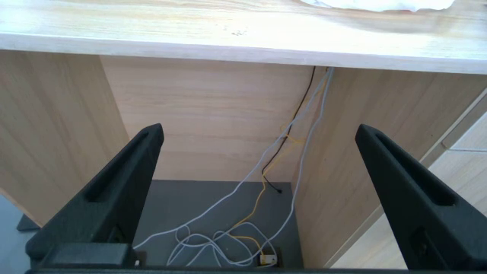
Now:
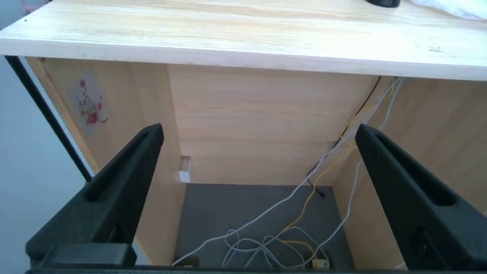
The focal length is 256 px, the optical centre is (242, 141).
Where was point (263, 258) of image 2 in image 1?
[211, 253]
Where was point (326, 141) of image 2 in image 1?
[275, 137]
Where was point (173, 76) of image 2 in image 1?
[108, 69]
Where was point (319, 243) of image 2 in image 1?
[268, 238]
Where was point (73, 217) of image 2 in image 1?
on the gripper
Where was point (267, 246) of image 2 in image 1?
[216, 241]
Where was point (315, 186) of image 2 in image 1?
[273, 182]
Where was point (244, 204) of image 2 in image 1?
[199, 199]
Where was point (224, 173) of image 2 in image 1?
[179, 168]
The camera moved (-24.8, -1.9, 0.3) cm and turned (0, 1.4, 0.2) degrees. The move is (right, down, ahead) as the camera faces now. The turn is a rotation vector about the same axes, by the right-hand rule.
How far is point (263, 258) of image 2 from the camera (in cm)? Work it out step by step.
In image 1: (211, 253)
Lens distortion: small
Corrected for the turn = (211, 253) rotated by (0, -1.4, -0.2) degrees = (205, 253)
Disparity in x = 205 - 263 = -58 px
Pixels from centre = 205 - 242 = -37 px
Depth = (focal length * move right - pixels from centre * move ahead) / disparity = (256 * (-24.8) - (-37) * 0.3) / (-58) = (-6348.8 - (-11.1)) / (-58) = -6337.7 / (-58) = 109.3 cm
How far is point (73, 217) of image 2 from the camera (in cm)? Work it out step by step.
In image 1: it moves with the camera, so can't triangulate
Depth ~ 7.8 cm
